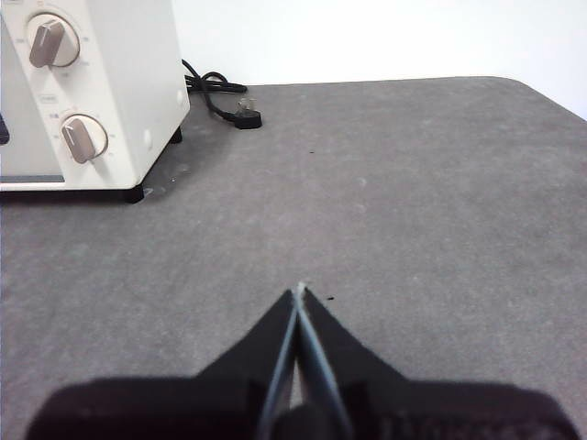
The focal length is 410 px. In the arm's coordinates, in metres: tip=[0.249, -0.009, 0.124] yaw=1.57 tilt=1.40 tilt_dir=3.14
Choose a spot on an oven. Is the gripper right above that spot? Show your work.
Oven: pixel (87, 92)
Spot straight below the gripper: below the image
Error right in the image ≈ -0.164 m
Error up in the image ≈ 0.225 m
Image right, in the arm's axes = (cos(yaw), sin(yaw)) = (cos(1.57), sin(1.57)) = (0.001, 1.000)
Image up, in the arm's axes = (-sin(yaw), cos(yaw)) = (-1.000, 0.001)
Move = error right × image right + error up × image up = -0.164 × (0.001, 1.000) + 0.225 × (-1.000, 0.001) = (-0.225, -0.164) m
New position = tip + move = (0.249, -0.009) + (-0.225, -0.164) = (0.024, -0.173) m
Length of the move = √((-0.225)² + (-0.164)²) = 0.278 m
Lined up (within 0.02 m)? 0.278 ≥ 0.02, so no
